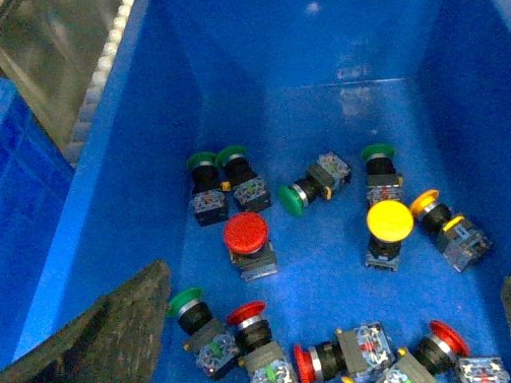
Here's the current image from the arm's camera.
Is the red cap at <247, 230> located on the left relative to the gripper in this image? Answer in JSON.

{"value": true}

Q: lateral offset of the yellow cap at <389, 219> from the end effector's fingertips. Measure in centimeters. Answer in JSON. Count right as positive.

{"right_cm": 7.5}

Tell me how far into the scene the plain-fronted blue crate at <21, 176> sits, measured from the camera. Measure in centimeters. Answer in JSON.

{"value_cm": 36.0}

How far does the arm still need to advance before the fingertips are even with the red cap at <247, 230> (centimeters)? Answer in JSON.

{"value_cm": 22.3}

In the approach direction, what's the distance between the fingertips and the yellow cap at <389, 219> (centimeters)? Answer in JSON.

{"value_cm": 21.9}

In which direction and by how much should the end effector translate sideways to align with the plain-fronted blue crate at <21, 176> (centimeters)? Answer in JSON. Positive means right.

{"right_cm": -25.4}

